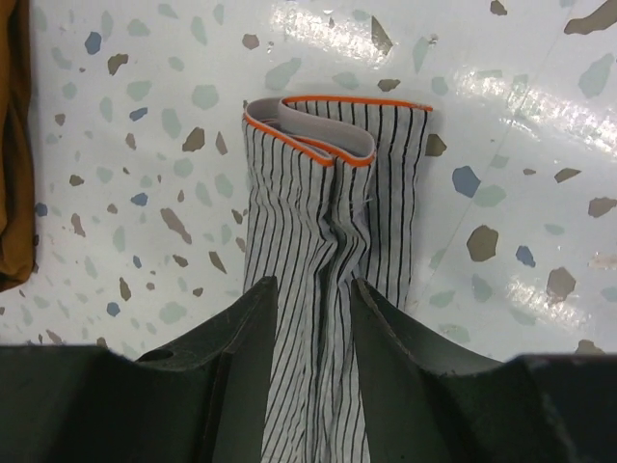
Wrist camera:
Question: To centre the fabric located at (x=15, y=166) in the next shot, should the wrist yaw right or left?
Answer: Left

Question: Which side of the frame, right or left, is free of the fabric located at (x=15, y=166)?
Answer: Right

